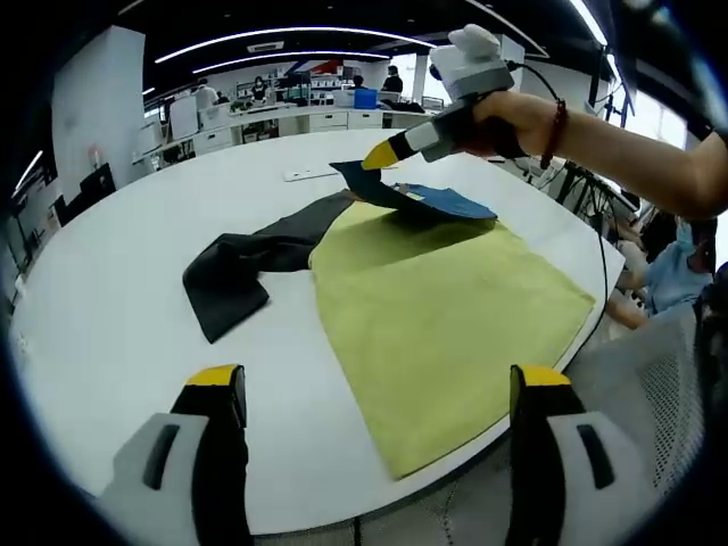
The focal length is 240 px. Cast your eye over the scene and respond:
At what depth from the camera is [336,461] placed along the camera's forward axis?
0.443 ft

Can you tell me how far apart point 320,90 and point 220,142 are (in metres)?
4.181

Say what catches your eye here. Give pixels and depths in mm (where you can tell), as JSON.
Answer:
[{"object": "white table", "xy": [102, 330]}, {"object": "yellow template", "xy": [455, 307], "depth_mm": 256}, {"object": "garment", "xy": [284, 245], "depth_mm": 303}]

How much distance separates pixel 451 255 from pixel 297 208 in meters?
0.269

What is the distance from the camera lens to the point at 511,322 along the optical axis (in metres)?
0.241

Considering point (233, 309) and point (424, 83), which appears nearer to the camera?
point (233, 309)

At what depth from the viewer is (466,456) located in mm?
138

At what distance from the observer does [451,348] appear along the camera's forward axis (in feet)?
0.708

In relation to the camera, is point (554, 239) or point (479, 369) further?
point (554, 239)

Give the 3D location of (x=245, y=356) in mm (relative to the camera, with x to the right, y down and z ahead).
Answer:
(-123, 83, 193)

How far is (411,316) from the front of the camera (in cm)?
24.4

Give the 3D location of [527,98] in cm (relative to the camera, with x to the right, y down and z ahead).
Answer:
(13.9, -15.5, 14.4)

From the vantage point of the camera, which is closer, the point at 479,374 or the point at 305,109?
the point at 479,374

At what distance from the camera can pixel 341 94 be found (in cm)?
237.2

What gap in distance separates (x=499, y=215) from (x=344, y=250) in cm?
33.7

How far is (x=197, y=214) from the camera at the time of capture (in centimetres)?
38.4

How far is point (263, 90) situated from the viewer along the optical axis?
396.4 cm

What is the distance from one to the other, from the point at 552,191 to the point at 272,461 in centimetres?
314.6
